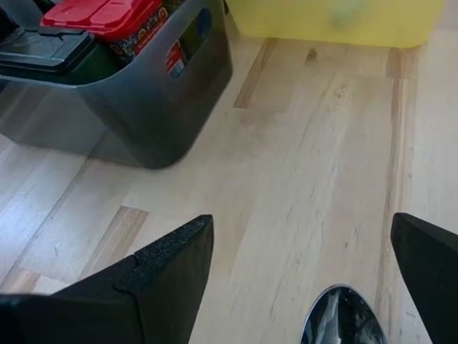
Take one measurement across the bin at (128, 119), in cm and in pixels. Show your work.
Physical span ≈ 17.7 cm
Edges: (9, 137), (230, 62)
Apparent span = √((230 − 9)² + (137 − 62)²) = 233 px
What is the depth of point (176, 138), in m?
0.211
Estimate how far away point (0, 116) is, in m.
0.211
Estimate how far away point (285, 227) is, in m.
0.180
